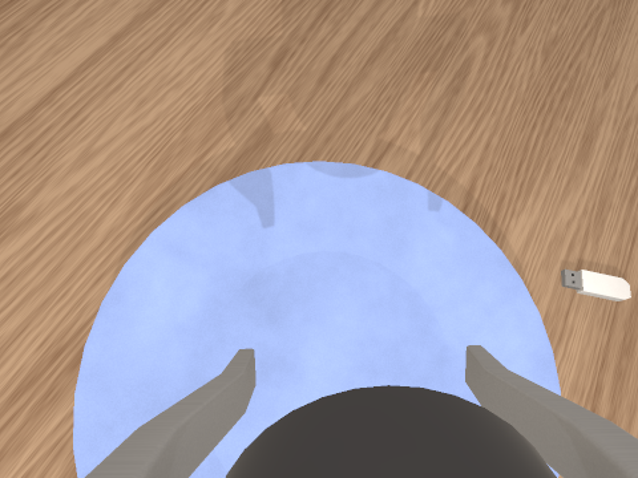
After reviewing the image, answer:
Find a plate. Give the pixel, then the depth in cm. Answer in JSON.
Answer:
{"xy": [303, 303], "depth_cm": 24.5}

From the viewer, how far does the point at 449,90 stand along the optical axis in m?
0.327

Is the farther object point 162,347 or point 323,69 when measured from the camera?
point 323,69

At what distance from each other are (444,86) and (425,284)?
175 millimetres

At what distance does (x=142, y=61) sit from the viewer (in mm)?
297

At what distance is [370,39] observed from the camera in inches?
13.20

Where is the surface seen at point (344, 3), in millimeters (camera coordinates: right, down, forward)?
(23, -206, 346)

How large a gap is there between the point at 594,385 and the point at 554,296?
0.198ft

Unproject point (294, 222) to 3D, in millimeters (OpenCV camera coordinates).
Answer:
(-16, -11, 256)

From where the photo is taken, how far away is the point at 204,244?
238 mm

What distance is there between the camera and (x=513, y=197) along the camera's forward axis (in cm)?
29.7

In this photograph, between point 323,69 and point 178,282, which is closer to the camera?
point 178,282

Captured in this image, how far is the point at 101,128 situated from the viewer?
274 millimetres

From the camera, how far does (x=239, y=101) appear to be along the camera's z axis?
0.296 meters

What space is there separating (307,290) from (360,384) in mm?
64

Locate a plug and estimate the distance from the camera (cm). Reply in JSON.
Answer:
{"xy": [596, 284], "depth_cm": 27.2}

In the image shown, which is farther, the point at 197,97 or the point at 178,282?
the point at 197,97

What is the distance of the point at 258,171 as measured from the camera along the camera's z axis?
25.0cm

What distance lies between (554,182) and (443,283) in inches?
5.43
